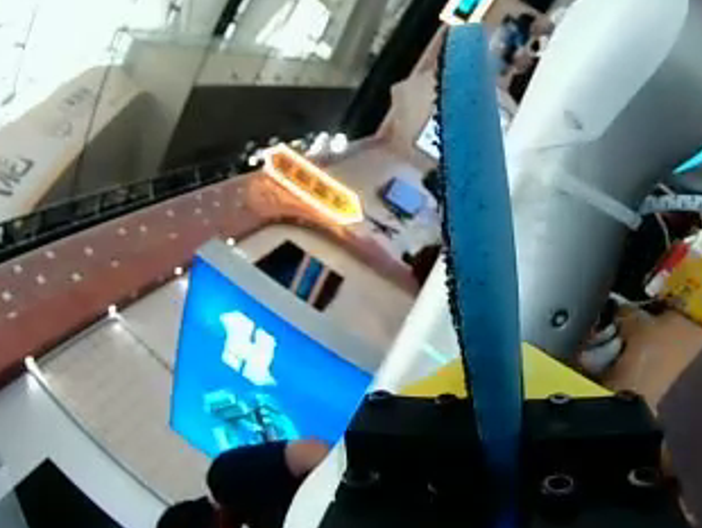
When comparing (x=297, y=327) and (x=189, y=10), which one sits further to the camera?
(x=189, y=10)

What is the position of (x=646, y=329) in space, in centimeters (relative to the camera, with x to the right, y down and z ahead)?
(159.3, 43.0, 228.0)

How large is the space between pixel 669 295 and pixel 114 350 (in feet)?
9.998

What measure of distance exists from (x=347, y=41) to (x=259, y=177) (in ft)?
7.687

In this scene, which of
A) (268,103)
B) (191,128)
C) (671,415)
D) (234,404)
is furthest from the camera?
(268,103)

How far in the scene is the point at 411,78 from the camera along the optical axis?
626.2cm

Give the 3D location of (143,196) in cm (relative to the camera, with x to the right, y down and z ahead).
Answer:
(-231.3, -60.7, 487.1)

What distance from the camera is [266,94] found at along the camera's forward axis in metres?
5.705

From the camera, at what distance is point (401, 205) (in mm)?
5617

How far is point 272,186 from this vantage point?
5287 mm

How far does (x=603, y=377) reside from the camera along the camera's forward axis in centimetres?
247.8

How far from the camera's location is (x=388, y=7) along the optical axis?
19.519 feet

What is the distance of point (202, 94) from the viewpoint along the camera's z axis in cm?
492.3

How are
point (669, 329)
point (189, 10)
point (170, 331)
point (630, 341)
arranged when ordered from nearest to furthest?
point (669, 329) → point (630, 341) → point (170, 331) → point (189, 10)

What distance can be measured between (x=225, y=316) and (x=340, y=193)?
390.0 cm

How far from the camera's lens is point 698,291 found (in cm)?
160.1

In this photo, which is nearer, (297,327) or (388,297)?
(297,327)

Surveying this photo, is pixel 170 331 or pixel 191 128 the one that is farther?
pixel 191 128

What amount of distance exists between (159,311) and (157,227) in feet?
2.915

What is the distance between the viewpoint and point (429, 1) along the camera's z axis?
5793mm

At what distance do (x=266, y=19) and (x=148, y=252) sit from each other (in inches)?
124.59

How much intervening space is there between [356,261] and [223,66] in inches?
102.87

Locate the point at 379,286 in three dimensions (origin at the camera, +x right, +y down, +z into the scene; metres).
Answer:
(0.272, 0.219, 4.696)
